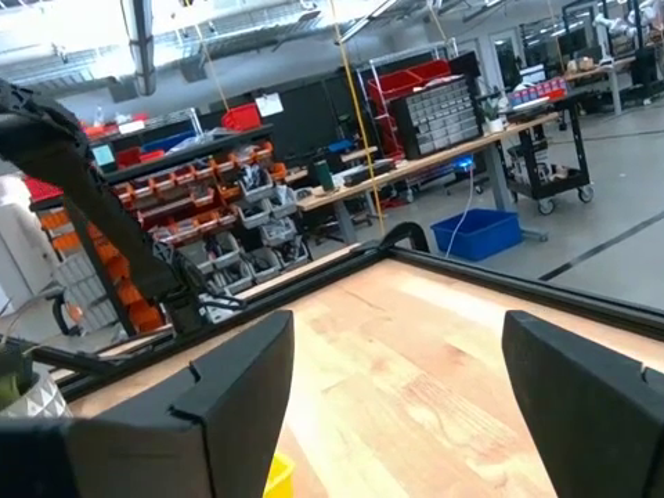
The spot at (x=280, y=109) and the spot at (x=309, y=396): which of them is farther from the lens?
The spot at (x=280, y=109) is deeper.
The spot at (x=650, y=35) and the spot at (x=215, y=181): which of them is farther from the lens?
The spot at (x=650, y=35) is deeper.
The spot at (x=648, y=173) and the spot at (x=47, y=75): which of them is farther from the lens?
The spot at (x=47, y=75) is deeper.
Give the depth of the spot at (x=592, y=275) relative to the camera. Give it in centimeters.
It's about 215 centimeters away.
Estimate the true distance between the spot at (x=592, y=275) and the spot at (x=648, y=173). Give it in centimeters.
Somewhere around 181 centimeters.
